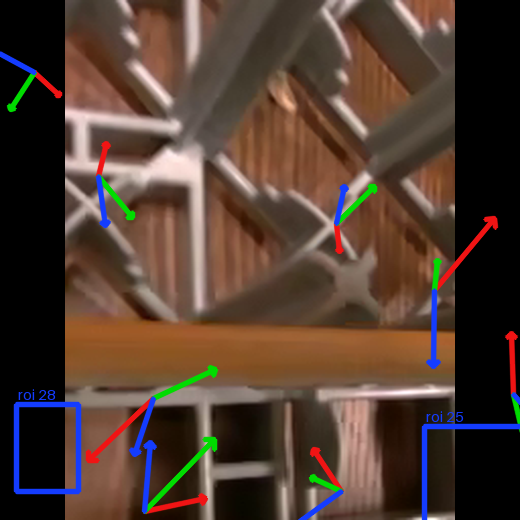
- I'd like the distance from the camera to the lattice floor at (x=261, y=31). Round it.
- ~11cm
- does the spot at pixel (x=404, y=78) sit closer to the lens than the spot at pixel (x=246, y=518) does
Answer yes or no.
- no
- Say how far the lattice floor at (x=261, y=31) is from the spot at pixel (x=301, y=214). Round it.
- ~5cm
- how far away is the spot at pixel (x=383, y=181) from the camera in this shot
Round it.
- ~18cm
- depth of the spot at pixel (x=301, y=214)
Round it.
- ~16cm
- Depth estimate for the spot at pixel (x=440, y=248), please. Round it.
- ~18cm
